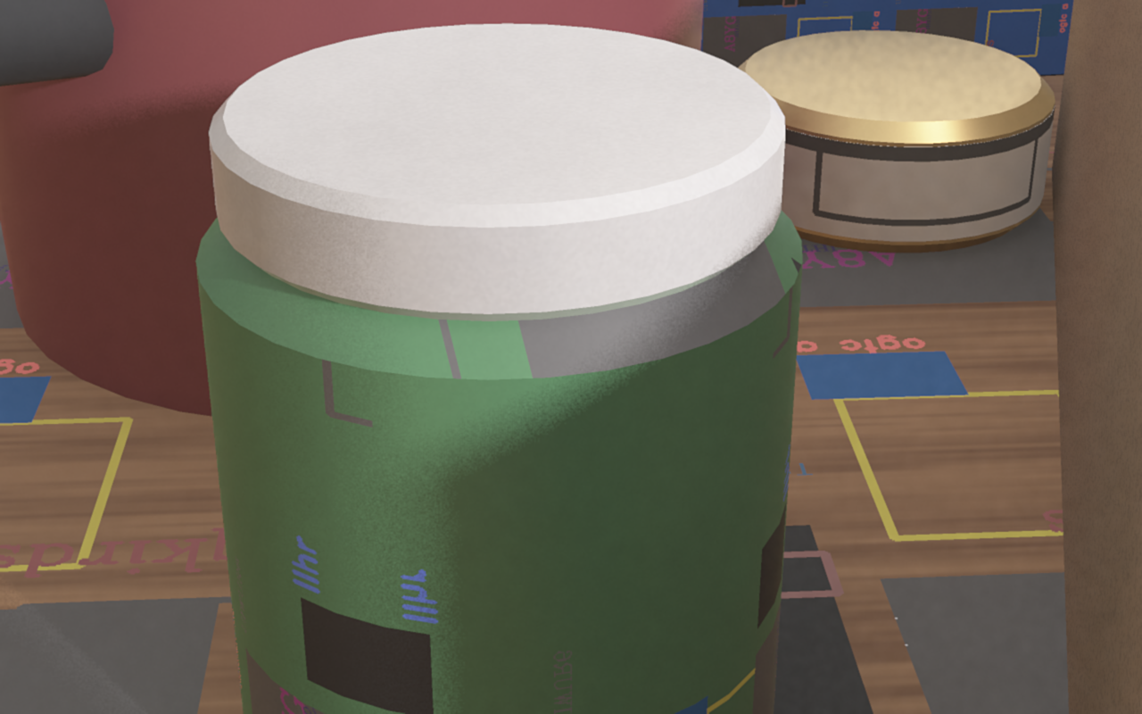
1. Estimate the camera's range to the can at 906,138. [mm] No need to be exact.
435 mm
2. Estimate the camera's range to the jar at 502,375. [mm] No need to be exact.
210 mm
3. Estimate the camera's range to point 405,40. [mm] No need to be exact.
262 mm
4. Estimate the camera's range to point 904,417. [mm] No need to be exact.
376 mm
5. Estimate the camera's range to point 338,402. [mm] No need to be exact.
216 mm
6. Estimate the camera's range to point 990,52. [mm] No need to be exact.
487 mm
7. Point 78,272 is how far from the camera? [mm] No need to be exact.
375 mm
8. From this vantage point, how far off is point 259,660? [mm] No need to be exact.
251 mm
